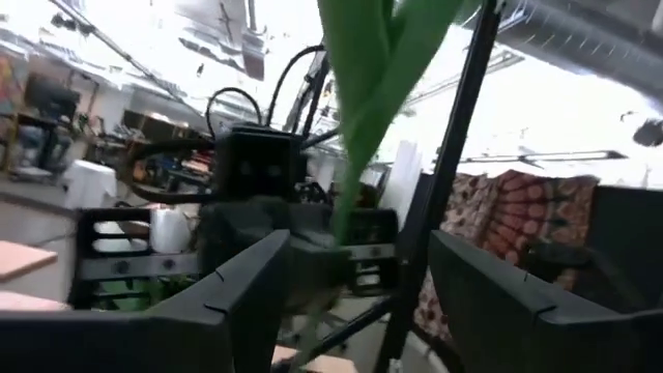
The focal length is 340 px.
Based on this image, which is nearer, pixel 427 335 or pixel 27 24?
pixel 427 335

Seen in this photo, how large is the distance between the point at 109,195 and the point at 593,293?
519.7 cm

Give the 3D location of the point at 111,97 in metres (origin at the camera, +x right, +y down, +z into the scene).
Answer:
(-3.277, -1.341, 4.896)

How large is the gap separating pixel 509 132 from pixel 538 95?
0.520 meters

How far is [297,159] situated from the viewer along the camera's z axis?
0.220m

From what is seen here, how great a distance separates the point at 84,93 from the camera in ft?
15.710

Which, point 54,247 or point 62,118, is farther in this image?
point 62,118

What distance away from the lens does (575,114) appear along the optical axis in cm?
338.9

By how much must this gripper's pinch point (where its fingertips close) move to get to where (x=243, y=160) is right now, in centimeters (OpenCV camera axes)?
(-6.4, -3.6, 9.3)

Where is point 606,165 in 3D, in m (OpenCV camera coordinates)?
(2.786, -0.241, 3.387)

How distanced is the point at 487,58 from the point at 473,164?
364.0 cm

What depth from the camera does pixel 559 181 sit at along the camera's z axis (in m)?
2.311

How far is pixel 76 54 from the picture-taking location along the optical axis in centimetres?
468.4

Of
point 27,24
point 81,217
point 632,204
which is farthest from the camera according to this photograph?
point 27,24

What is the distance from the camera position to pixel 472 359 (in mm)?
80

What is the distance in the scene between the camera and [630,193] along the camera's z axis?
1917 mm

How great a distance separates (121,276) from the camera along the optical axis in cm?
16.2

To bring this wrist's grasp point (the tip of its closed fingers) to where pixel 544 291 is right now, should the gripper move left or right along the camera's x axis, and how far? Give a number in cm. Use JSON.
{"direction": "right", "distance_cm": 3.2}

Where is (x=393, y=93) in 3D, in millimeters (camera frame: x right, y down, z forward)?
(18, -29, 101)

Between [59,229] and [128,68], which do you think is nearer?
[59,229]

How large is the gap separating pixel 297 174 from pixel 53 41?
6064 mm

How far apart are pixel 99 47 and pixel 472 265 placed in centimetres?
611.5

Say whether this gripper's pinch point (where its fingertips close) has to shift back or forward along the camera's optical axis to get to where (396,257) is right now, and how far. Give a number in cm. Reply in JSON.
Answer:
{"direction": "forward", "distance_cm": 11.4}

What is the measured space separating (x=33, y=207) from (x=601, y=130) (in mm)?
6344

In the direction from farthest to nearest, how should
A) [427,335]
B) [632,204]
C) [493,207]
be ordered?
[427,335] → [493,207] → [632,204]

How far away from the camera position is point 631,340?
43mm

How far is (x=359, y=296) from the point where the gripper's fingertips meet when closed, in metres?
0.121
